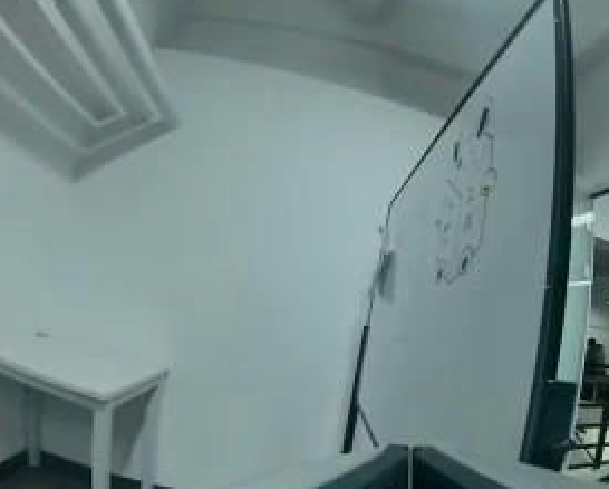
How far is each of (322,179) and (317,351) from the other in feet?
3.081

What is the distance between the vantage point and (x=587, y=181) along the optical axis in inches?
75.71

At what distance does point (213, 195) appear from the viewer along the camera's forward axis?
1.897 meters

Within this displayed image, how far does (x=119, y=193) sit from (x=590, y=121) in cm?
331.9

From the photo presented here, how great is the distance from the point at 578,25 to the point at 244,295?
2928 millimetres

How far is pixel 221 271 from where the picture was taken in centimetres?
181.3

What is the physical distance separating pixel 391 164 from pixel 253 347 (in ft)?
4.210

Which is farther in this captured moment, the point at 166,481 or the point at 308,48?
the point at 308,48

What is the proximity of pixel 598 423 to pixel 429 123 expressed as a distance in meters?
2.846

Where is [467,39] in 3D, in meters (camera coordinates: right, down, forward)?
(1.164, -1.668, 2.261)

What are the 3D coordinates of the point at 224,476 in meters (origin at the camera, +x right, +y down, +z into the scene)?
(-0.496, 1.207, 1.615)

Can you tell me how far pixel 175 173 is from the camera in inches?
75.81

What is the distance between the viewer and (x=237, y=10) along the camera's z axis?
2277 mm

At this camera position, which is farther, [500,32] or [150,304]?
[500,32]

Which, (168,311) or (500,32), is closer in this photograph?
(168,311)

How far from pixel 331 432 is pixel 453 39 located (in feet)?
9.379

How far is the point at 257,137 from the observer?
1.970 metres

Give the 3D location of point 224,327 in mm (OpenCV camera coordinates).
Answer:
(-424, 415, 1759)

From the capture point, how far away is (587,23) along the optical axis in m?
1.672

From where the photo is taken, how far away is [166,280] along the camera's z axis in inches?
71.19

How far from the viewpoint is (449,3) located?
2.099m
